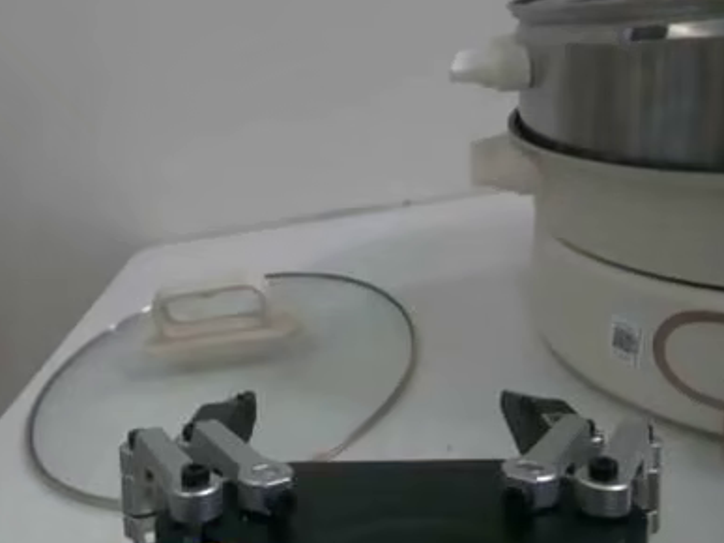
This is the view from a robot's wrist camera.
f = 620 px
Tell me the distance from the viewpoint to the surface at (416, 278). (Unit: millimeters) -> 551 mm
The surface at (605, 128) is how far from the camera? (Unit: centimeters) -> 28.8 cm
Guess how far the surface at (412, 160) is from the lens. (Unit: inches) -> 27.5 in
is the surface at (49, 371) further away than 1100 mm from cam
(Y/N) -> N
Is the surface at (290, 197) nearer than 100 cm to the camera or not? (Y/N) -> Y
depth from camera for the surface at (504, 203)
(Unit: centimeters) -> 68.5 cm
